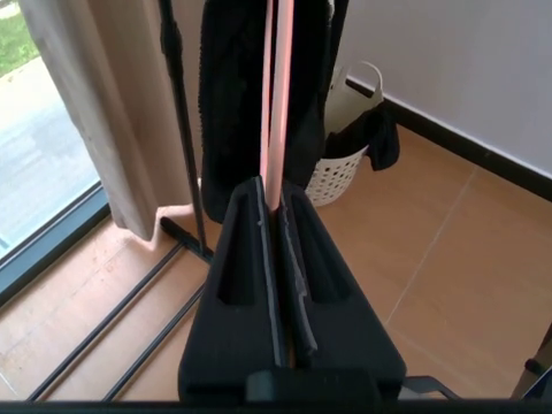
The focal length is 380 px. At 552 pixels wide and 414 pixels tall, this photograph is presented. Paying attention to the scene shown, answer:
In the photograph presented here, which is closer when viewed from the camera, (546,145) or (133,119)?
(133,119)

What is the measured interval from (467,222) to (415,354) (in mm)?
561

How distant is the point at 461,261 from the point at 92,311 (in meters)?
1.241

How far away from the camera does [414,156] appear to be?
1624 mm

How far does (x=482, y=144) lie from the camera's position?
1.574 m

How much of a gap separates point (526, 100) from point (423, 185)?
437 mm

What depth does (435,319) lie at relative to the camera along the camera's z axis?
124.3cm

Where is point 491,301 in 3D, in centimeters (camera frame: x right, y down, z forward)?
(70.4, 31.1, 128.8)

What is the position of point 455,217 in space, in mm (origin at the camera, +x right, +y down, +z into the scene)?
(671, 40, 1465)

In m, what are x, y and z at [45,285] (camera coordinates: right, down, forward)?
(-0.733, 0.251, 1.122)

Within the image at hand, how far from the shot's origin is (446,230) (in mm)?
1432

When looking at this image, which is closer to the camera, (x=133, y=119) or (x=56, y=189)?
(x=133, y=119)

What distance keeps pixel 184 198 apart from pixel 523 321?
117.1 centimetres

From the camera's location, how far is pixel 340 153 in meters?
1.309

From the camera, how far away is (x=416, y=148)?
1.650 meters

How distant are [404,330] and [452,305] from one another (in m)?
0.192

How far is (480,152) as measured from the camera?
1.581 metres

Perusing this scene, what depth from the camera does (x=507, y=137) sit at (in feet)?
4.947

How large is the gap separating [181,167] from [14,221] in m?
0.593

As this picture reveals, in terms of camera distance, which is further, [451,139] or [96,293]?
[451,139]

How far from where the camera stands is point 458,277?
1329 mm
